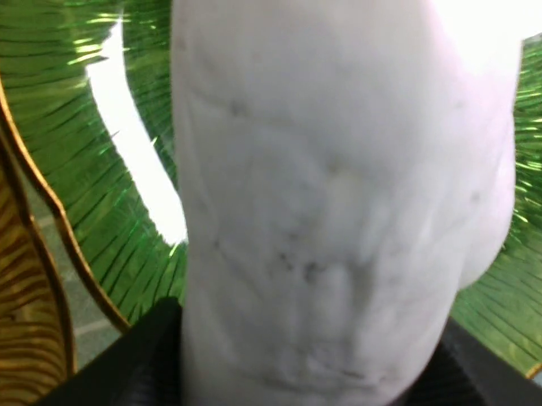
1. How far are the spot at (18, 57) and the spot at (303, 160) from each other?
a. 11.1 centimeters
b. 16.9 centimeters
a.
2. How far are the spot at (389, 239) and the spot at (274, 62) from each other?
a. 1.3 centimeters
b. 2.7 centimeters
b.
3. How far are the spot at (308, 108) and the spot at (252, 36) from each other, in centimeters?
1.2 centimeters
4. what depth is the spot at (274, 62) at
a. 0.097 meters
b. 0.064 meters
b.
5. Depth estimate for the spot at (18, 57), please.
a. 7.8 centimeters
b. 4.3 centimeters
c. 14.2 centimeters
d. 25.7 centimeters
c.
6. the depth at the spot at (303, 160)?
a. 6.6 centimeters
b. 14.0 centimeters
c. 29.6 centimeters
a.
